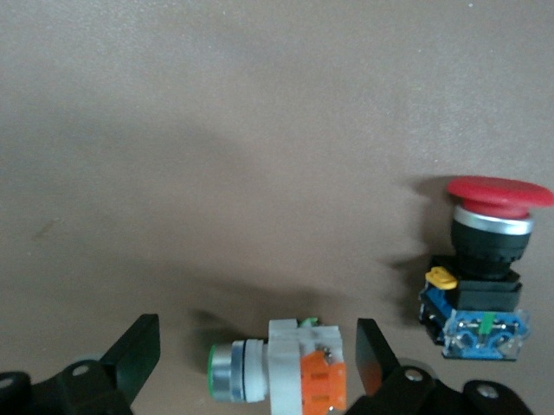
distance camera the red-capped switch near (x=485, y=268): ~13 cm
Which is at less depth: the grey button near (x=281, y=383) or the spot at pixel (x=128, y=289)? The grey button near (x=281, y=383)
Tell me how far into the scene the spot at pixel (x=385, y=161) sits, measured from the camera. ~15 cm
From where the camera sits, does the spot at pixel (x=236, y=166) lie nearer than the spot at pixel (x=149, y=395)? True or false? True
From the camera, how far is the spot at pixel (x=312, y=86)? ~15 cm
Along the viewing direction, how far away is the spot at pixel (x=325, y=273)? ~16 cm
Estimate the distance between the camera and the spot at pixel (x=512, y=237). ~13 cm
